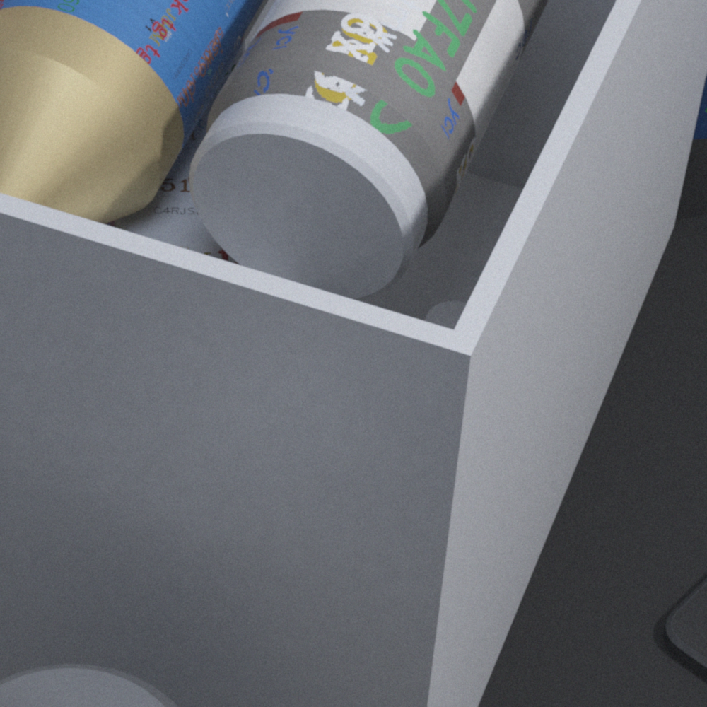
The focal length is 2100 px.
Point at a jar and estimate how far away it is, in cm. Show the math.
Location: (352, 133)
Edge pixels: (240, 58), (467, 168)
Apparent size = sqrt((467 - 240)^2 + (168 - 58)^2) = 252 px
Actual size ≈ 6.7 cm
Distance from the camera = focal length * actual size / apparent size = 2100 * 6.7 / 252 = 55.8 cm
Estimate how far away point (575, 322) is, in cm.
59.7
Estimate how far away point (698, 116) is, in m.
0.77
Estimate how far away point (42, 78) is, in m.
0.56
